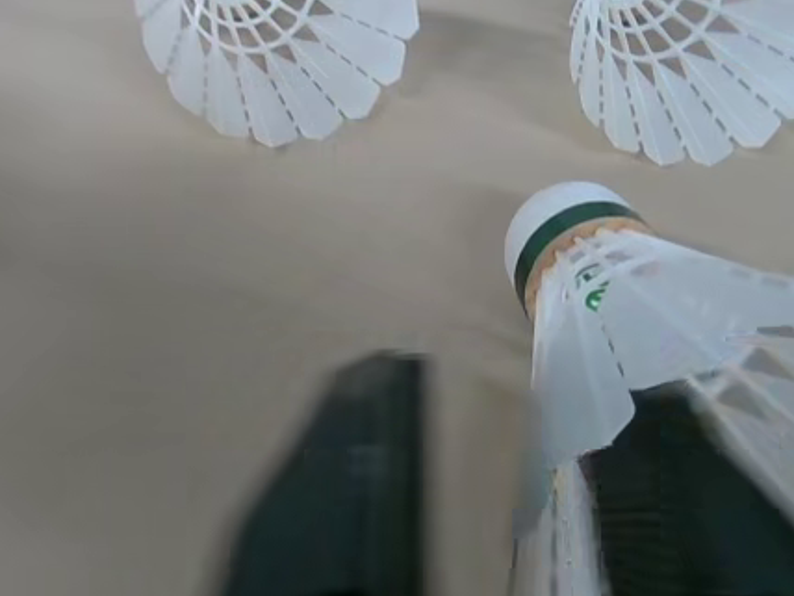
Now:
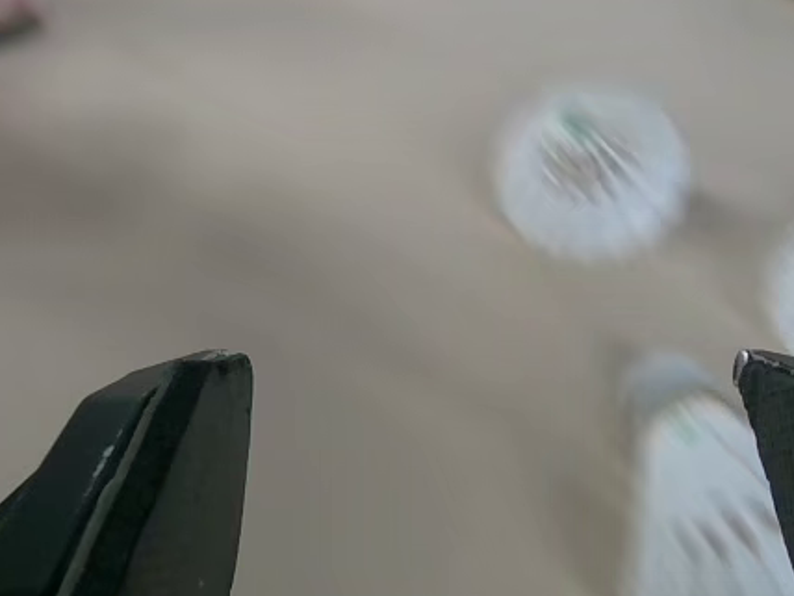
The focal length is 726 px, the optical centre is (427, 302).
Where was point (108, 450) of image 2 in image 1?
on the gripper
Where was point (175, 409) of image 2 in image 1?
on the gripper
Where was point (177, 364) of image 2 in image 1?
on the gripper
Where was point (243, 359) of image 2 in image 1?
on the gripper
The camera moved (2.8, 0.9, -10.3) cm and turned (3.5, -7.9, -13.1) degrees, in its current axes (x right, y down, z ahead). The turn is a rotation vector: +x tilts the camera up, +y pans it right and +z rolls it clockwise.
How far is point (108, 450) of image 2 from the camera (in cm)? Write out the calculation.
Same point in image 1: it moves with the camera, so can't triangulate
Depth ~ 6.6 cm
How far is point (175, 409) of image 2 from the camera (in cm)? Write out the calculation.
Same point in image 1: it moves with the camera, so can't triangulate
Depth ~ 7.4 cm
